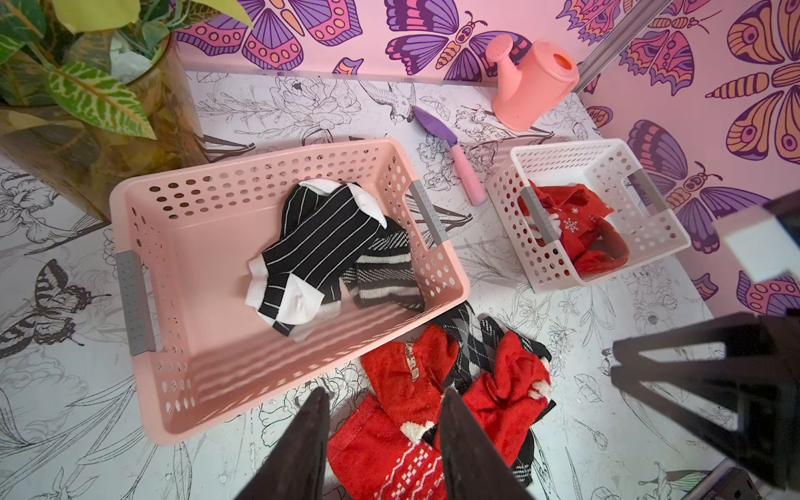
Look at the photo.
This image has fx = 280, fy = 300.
How much does the wrist need to advance for the fingertips to be even with the red sock at <402, 376> (m)?
Answer:
0.13
Need to align with the pink handle at <454, 151>: what's my horizontal and vertical correction (m)?
Answer:
right by 0.11 / up by 0.01
does the gripper need to shift right to line up with the red sock at <402, 376>
Answer:
Yes.
